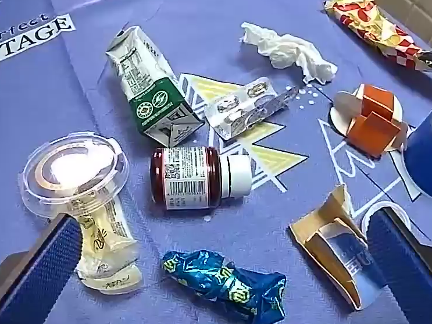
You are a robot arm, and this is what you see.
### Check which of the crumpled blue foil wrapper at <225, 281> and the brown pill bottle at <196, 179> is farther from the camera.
The brown pill bottle.

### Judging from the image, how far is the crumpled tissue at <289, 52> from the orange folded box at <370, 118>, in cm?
~10.3 centimeters.

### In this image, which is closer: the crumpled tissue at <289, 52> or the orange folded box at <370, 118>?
The orange folded box.

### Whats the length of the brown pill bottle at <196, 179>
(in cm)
~7.0 centimeters.

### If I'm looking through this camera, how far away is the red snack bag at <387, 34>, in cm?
~39.1 centimeters.

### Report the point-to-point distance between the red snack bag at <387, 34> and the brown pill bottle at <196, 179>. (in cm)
~30.0 centimeters.

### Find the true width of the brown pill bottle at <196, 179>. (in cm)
~4.4 centimeters.

